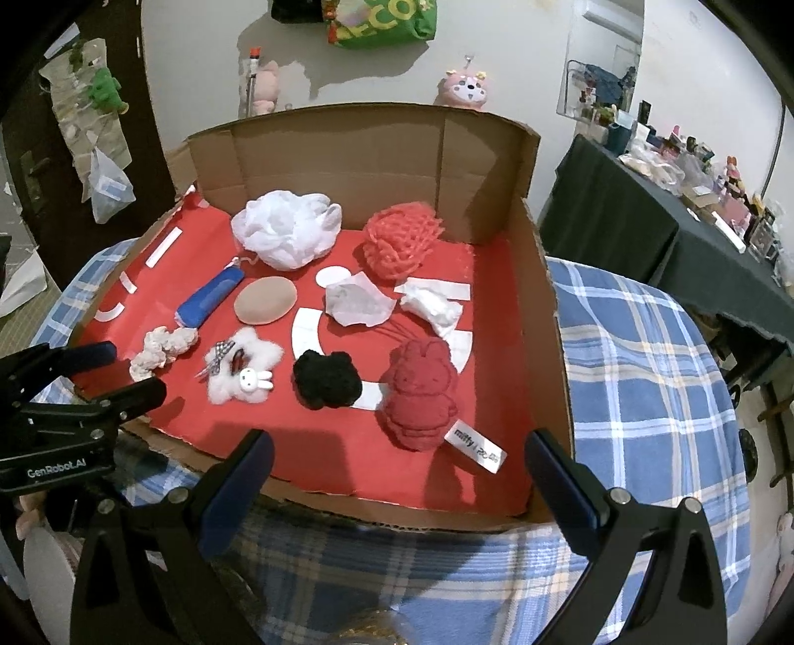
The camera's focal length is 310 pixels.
Is a leftward move in the image the correct choice for getting from the white fluffy bunny clip to the red plush? no
Should a planner that only sees the right half of the picture be able to grasp the white fluffy bunny clip? no
Which side edge of the image, right or left, would the blue plaid cloth at [645, 372] reach if pushed sideways along the longest route out? left
